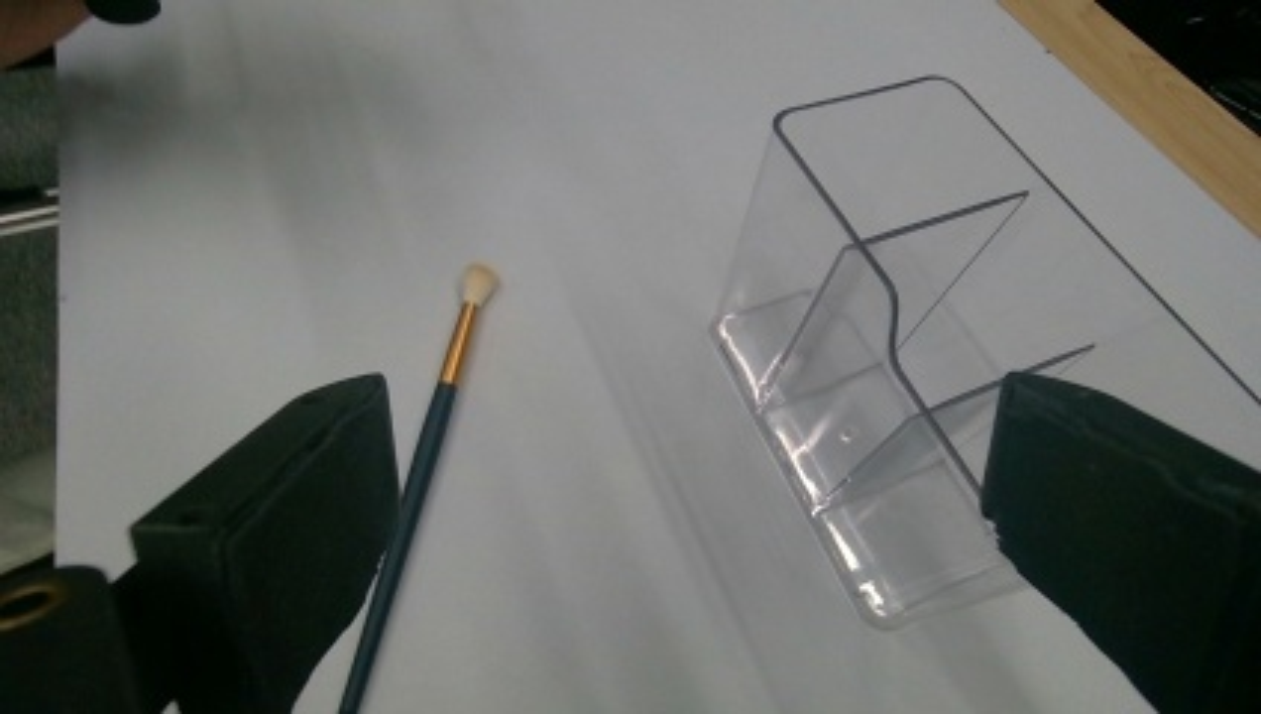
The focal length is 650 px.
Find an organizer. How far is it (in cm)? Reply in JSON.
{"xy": [926, 278], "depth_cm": 19.5}
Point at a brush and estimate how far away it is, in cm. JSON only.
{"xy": [480, 284], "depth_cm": 25.5}
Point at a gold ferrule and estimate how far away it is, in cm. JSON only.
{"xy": [462, 334], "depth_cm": 24.2}
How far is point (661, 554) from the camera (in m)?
0.214
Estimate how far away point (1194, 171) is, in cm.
35.3
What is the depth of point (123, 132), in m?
0.288
